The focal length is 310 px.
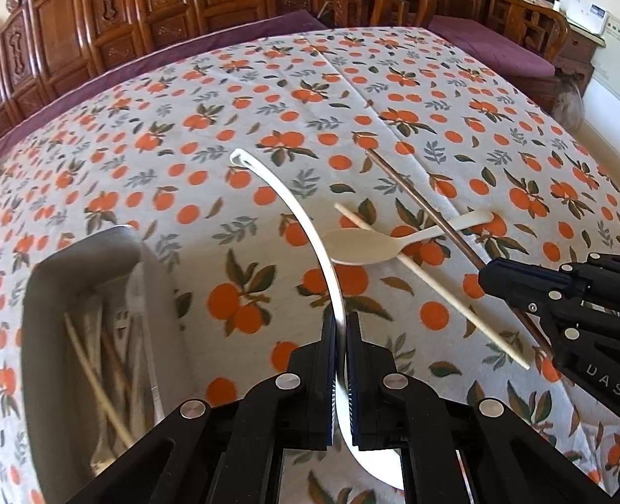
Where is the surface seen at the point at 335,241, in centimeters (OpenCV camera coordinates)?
(1.7, -0.7, 19.9)

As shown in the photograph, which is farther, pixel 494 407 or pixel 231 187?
pixel 231 187

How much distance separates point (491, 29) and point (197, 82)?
137.2 cm

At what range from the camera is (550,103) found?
2.743 ft

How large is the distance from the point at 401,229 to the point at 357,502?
0.197 m

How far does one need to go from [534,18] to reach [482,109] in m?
1.060

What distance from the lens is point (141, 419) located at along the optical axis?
16.1cm

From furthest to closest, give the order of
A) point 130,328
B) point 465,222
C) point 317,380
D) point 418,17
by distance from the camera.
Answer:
1. point 418,17
2. point 465,222
3. point 130,328
4. point 317,380

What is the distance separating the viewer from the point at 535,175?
0.856 feet

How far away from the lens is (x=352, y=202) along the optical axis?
248 millimetres

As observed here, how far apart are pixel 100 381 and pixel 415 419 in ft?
0.698

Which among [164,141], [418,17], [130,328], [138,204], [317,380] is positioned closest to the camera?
[317,380]

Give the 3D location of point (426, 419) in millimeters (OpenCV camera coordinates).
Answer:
(27, 41, 63)

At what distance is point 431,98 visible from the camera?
0.340 m

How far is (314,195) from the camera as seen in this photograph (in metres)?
0.254

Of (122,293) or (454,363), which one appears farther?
(122,293)

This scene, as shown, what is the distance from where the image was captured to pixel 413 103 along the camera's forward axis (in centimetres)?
33.3

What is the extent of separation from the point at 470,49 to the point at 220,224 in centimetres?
88.9

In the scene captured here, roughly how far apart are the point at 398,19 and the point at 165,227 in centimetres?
86.3

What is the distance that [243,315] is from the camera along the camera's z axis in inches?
7.92

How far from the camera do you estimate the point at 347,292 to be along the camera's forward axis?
0.676ft

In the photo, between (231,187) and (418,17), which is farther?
(418,17)

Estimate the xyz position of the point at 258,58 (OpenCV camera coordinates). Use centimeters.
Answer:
(-9.4, -31.8, 42.9)
